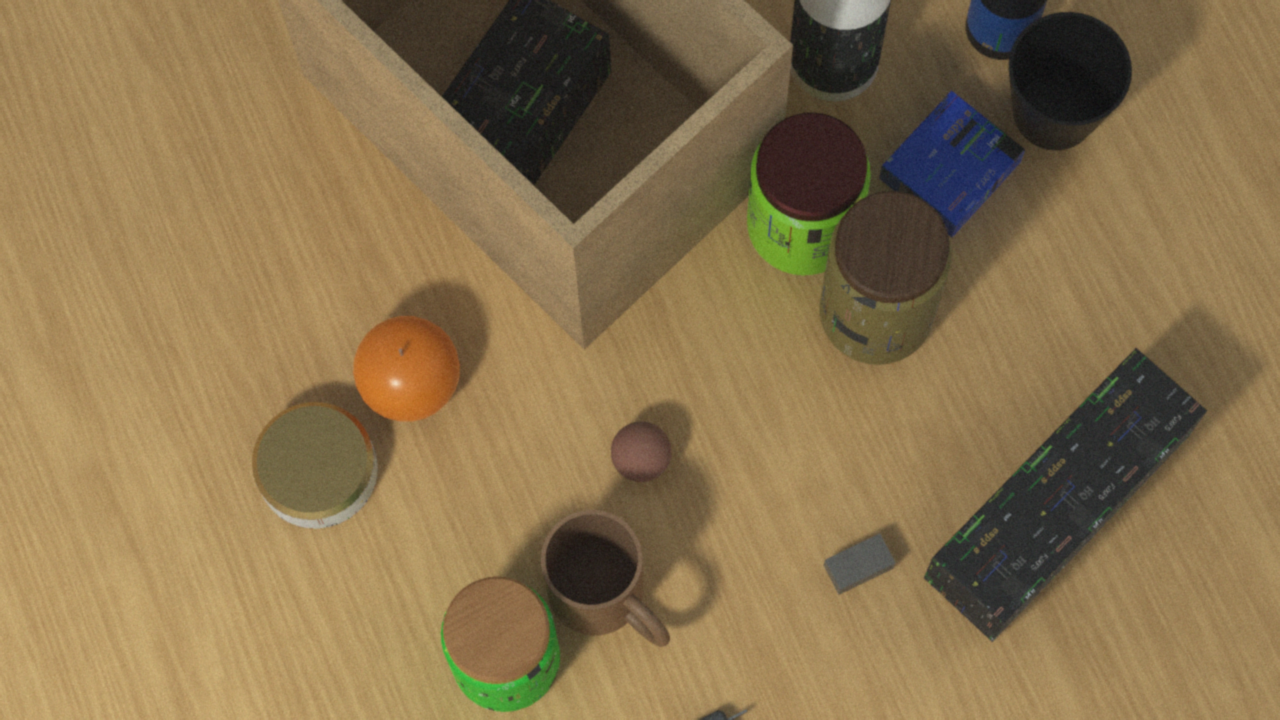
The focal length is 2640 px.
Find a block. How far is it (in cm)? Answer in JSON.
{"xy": [859, 564], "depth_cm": 182.8}
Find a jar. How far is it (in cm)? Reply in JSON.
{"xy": [501, 644], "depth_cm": 172.1}
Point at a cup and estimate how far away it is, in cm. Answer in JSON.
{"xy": [1066, 78], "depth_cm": 194.9}
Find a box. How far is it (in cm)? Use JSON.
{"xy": [1063, 494], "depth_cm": 179.1}
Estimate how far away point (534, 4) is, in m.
1.90
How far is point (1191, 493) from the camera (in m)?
1.86
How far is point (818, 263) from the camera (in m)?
1.88
